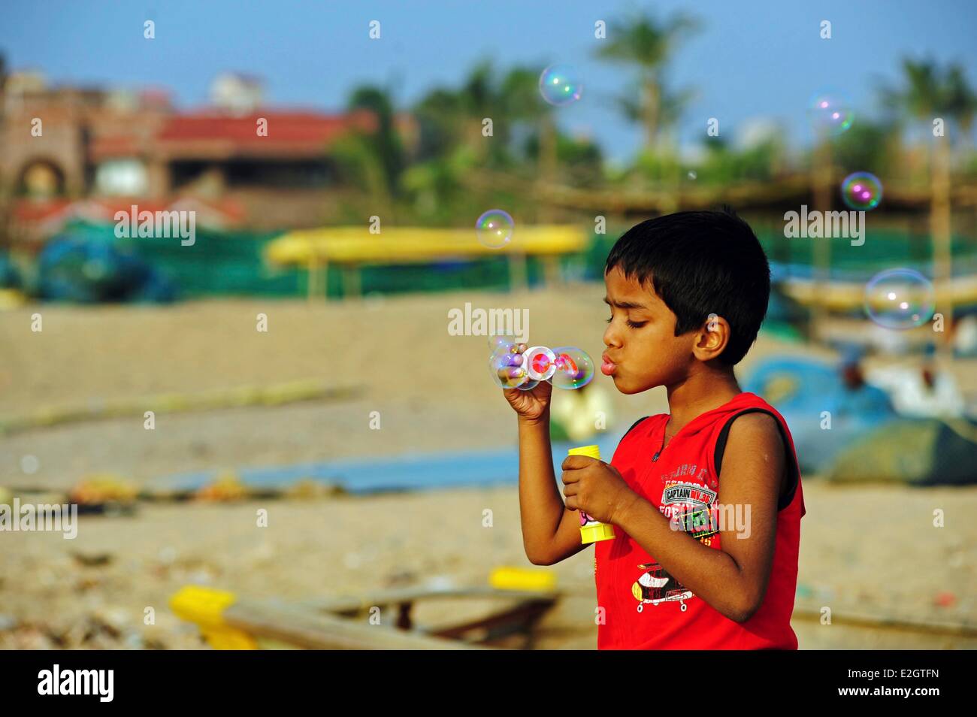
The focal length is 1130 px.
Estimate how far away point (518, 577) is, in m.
4.340
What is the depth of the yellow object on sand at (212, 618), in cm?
370.7
